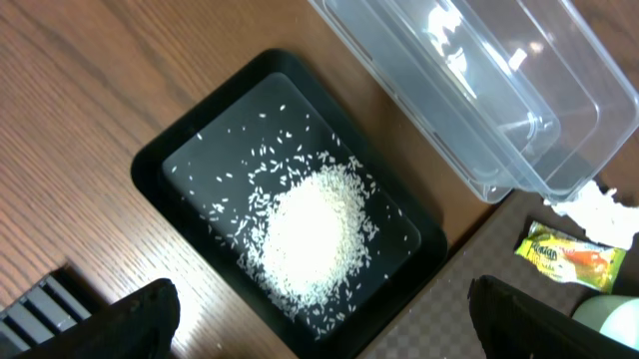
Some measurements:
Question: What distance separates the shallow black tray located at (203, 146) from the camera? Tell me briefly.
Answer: Roughly 32.6 cm.

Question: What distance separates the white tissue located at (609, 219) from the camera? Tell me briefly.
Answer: Roughly 38.3 cm.

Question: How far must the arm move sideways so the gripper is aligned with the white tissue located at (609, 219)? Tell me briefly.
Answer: Around 34.4 cm to the right.

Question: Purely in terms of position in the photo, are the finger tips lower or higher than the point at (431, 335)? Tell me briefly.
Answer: In the photo, the finger tips appear higher than the point at (431, 335).

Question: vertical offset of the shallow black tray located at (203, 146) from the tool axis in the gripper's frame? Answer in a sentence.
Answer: The gripper should go 4.0 cm down.

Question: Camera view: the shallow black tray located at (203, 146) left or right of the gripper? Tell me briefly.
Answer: Easy: left.

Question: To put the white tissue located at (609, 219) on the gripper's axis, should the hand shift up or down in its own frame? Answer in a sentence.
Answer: It's down in the gripper's frame.

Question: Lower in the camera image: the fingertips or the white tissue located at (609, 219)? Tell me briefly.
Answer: In the camera image, the fingertips appear lower than the white tissue located at (609, 219).

